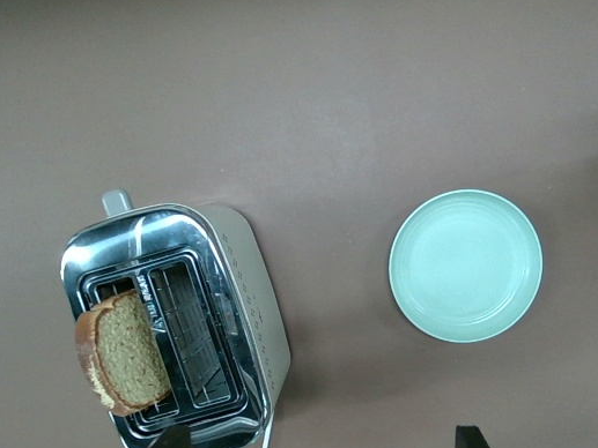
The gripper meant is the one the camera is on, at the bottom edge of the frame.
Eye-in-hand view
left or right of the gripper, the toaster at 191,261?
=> Left.
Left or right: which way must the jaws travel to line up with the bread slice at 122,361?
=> Left.
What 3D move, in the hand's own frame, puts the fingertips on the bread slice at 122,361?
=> Left by 0.194 metres, then down by 0.043 metres, then forward by 0.226 metres.
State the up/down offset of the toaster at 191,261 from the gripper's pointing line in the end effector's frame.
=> Up by 0.045 metres.
